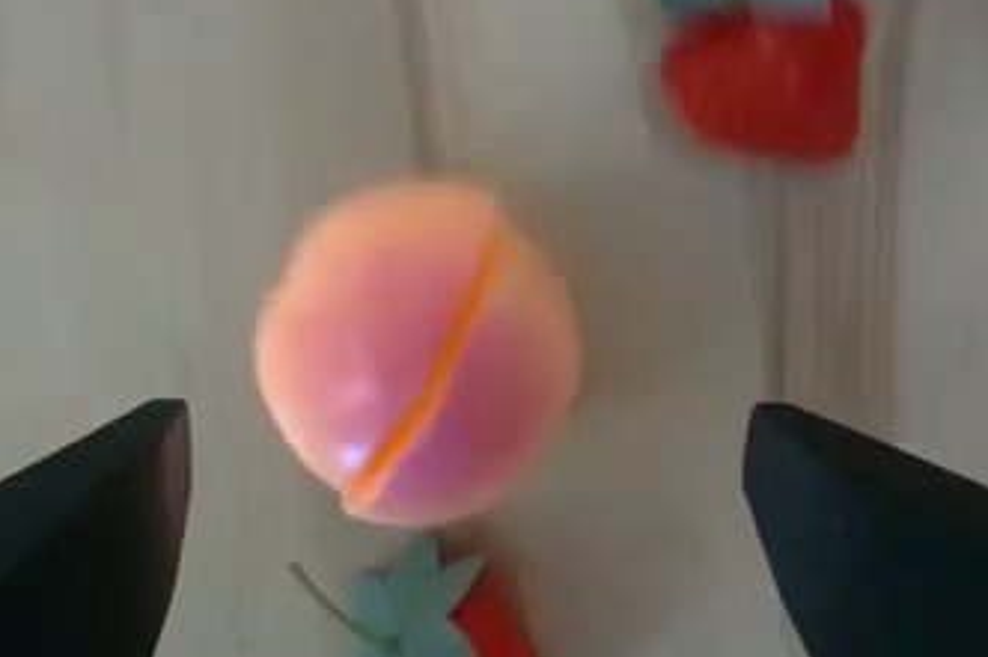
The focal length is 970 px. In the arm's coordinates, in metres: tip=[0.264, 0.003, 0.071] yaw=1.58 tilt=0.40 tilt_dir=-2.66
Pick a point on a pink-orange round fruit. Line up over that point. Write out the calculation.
Pink-orange round fruit: pixel (418, 334)
Going straight down, the gripper lands at: (494, 406)
Error right in the image ≈ -0.011 m
Error up in the image ≈ 0.011 m
Image right, in the arm's axes = (cos(yaw), sin(yaw)) = (cos(1.58), sin(1.58)) = (-0.009, 1.000)
Image up, in the arm's axes = (-sin(yaw), cos(yaw)) = (-1.000, -0.009)
Move = error right * image right + error up * image up = -0.011 * (-0.009, 1.000) + 0.011 * (-1.000, -0.009) = (-0.011, -0.011) m
Goal = tip + move = (0.264, 0.003) + (-0.011, -0.011) = (0.253, -0.008) m
Length of the move = sqrt((-0.011)^2 + (-0.011)^2) = 0.016 m
Lined up already (within 0.02 m)? 0.016 < 0.02, so yes
